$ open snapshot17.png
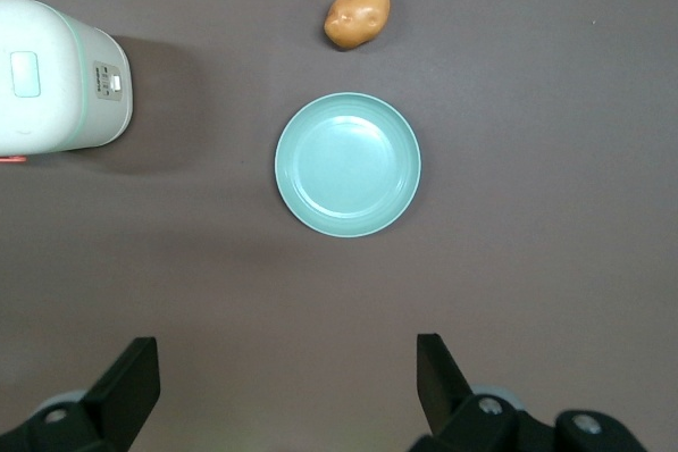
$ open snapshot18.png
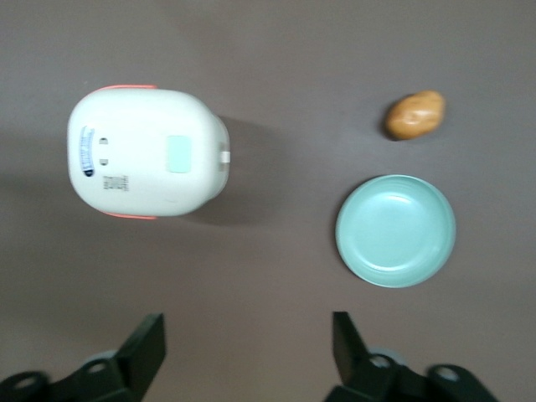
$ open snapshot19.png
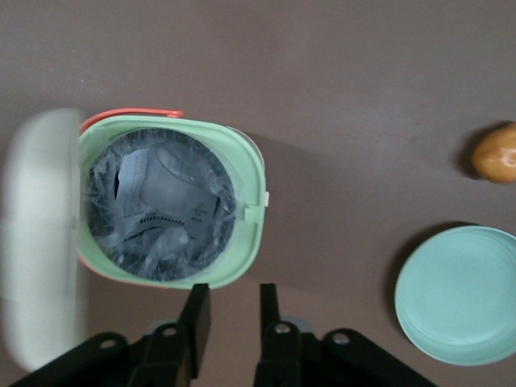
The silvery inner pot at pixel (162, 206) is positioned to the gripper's left.
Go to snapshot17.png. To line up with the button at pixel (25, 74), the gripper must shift left.
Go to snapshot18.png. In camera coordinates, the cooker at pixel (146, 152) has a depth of 393 mm.
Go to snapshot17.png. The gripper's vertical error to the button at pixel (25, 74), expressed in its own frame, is 123 mm up.
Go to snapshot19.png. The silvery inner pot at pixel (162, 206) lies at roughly 300 mm from the camera.
